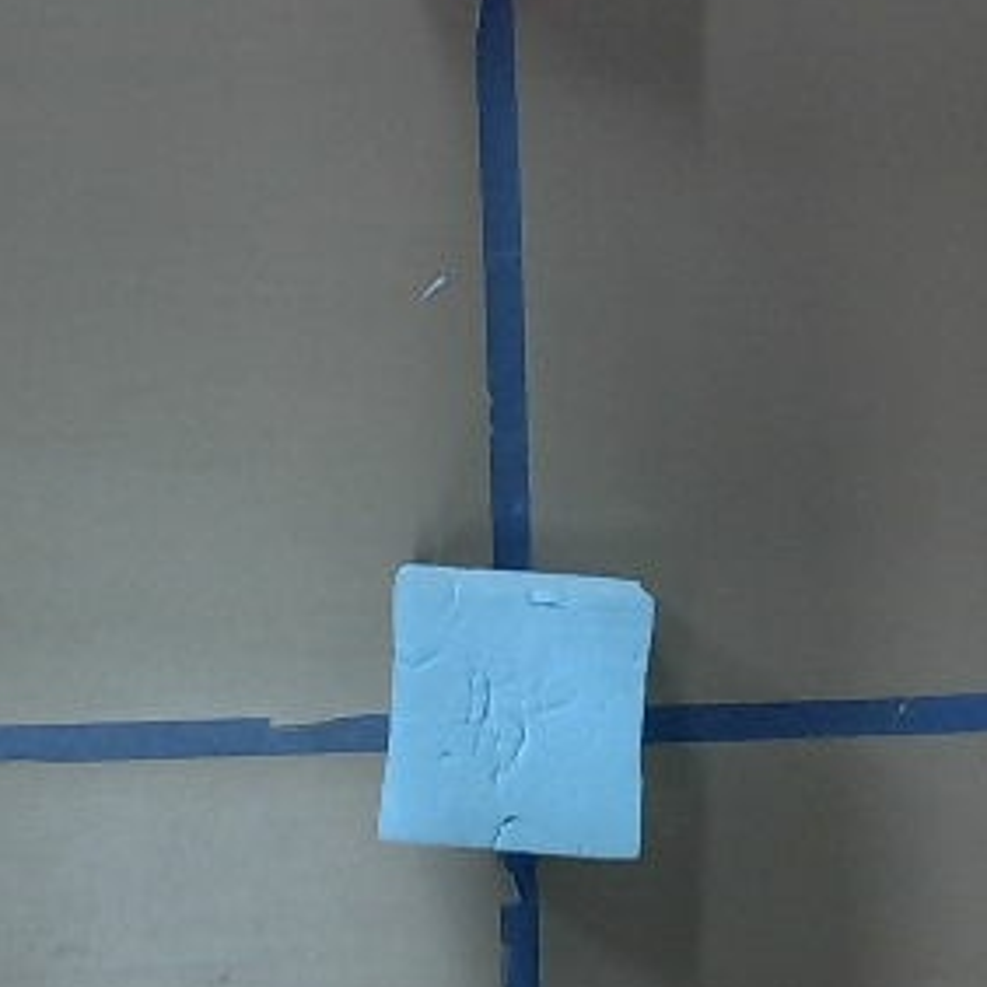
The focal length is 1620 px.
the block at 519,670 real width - 6 centimetres
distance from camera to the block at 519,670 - 36 centimetres
